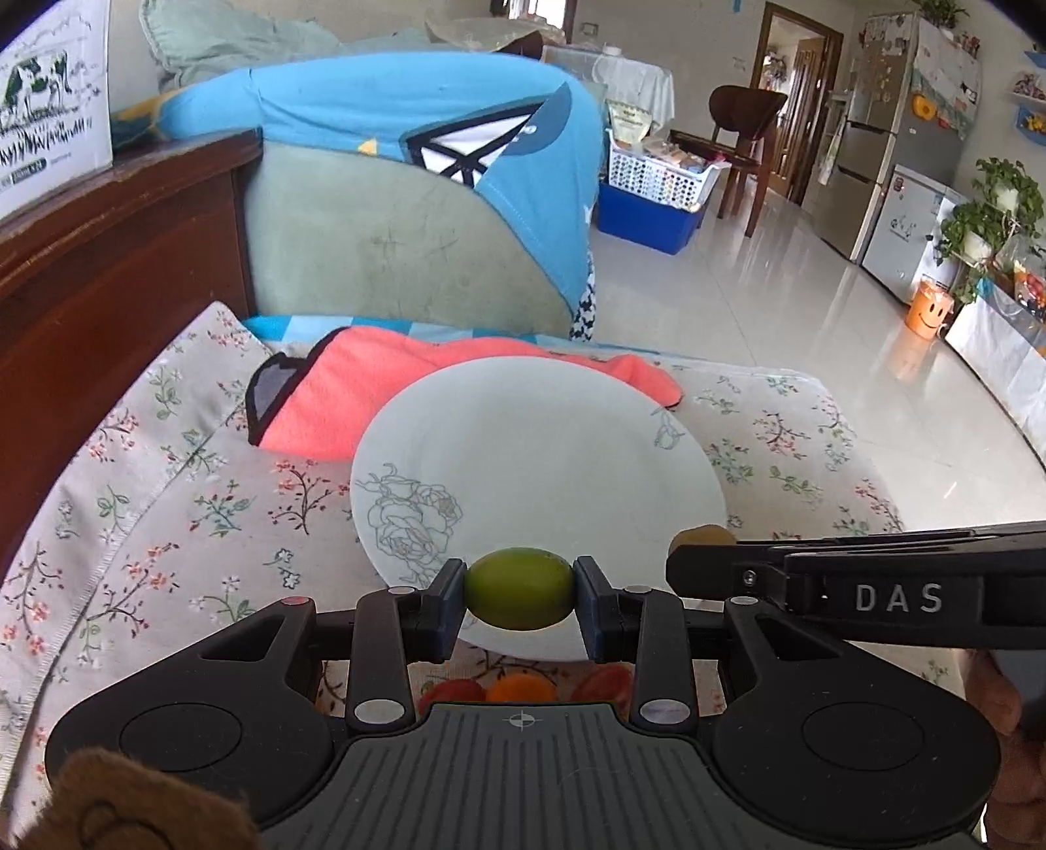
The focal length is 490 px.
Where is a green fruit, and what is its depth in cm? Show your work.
Pixel: (514, 588)
Endpoints: (519, 548), (519, 630)
Apparent size = 630 − 548 = 82 px
True size ≈ 2.3 cm
Distance = focal length × true size / apparent size = 490 × 2.3 / 82 = 13.7 cm
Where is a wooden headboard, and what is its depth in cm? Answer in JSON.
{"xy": [136, 284], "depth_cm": 24.0}
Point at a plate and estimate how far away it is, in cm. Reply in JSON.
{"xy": [495, 452], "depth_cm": 28.0}
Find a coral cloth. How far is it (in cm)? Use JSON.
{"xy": [325, 399], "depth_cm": 27.3}
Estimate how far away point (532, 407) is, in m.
0.308
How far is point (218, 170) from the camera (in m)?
0.277
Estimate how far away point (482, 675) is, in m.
0.192
